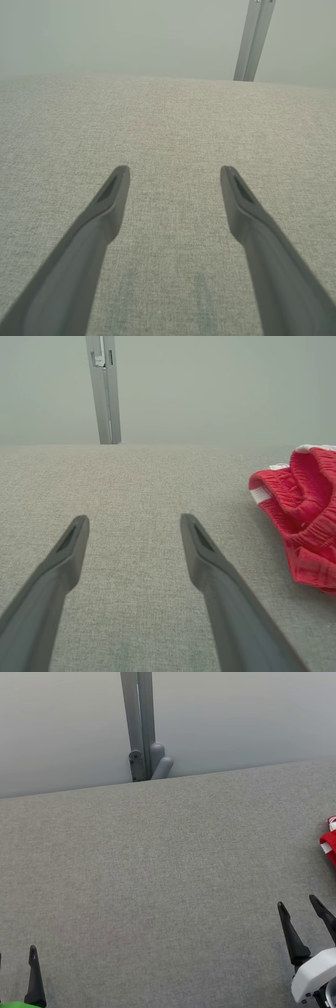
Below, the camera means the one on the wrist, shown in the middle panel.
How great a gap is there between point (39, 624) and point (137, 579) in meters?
0.141

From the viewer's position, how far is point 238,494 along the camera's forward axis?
0.299 m

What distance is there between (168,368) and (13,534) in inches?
23.61

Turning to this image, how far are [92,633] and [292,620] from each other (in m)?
0.147

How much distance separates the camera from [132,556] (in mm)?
209

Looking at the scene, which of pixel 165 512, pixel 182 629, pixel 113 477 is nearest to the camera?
pixel 182 629

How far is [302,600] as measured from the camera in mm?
197

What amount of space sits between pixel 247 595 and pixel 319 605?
0.162m

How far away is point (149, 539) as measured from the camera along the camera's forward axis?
22.7 centimetres

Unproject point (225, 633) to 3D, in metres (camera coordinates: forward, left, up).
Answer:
(0.067, -0.016, -0.036)

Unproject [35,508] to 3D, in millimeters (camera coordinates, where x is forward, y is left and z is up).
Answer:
(249, 154, -6)

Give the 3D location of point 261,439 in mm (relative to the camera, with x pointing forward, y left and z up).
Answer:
(764, -286, 200)

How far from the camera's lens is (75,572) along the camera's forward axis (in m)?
0.080

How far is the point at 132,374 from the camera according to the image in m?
0.631

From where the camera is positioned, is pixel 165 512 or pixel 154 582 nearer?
pixel 154 582

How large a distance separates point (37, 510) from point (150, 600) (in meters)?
0.167

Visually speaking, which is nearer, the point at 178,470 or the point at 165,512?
the point at 165,512

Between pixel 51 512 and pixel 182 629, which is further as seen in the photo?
pixel 51 512

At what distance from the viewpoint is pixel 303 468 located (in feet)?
0.782

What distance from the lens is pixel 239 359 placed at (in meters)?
0.630

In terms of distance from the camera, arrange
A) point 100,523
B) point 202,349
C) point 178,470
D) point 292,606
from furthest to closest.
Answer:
point 202,349, point 178,470, point 100,523, point 292,606

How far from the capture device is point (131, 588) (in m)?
0.186

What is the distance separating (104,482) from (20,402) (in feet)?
1.899
